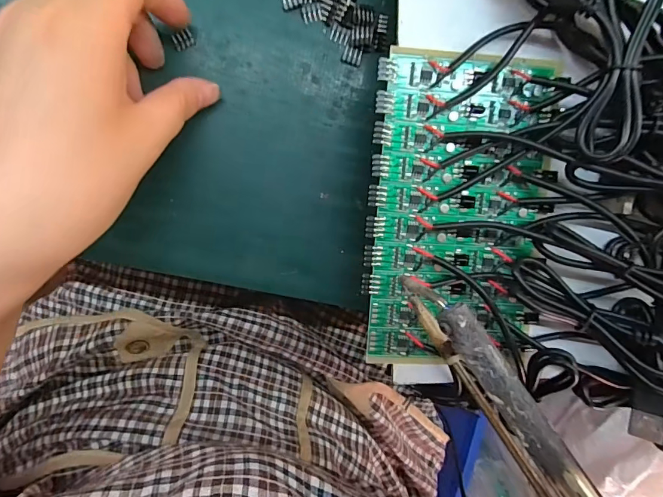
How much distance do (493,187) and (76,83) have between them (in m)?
0.17

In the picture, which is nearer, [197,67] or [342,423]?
[197,67]

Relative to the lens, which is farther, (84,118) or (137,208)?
(137,208)

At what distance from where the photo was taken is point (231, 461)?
173 millimetres

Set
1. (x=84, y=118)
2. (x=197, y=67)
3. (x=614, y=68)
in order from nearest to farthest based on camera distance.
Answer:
(x=84, y=118), (x=614, y=68), (x=197, y=67)

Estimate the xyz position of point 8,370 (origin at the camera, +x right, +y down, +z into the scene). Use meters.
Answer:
(-0.250, 0.095, 0.310)

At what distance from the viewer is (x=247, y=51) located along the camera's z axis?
20.6 cm

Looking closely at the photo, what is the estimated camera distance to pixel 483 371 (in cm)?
15.6

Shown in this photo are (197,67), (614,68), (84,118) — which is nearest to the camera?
(84,118)

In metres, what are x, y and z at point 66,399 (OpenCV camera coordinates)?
(-0.192, 0.109, 0.292)

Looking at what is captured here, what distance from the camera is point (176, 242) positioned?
211 millimetres

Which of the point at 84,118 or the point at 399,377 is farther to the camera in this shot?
the point at 399,377

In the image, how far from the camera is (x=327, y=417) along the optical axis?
318mm

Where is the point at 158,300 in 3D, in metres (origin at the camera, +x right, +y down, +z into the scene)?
(-0.134, 0.040, 0.316)

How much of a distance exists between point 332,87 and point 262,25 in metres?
0.05

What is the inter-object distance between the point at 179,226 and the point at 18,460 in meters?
0.19

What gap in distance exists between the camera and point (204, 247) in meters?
0.21

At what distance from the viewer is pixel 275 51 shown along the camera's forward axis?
8.21 inches

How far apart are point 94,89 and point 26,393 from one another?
9.83 inches

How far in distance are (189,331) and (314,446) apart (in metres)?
0.12

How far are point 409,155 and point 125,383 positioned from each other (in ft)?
0.80

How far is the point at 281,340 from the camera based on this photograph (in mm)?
306

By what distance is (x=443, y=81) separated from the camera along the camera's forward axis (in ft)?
0.61
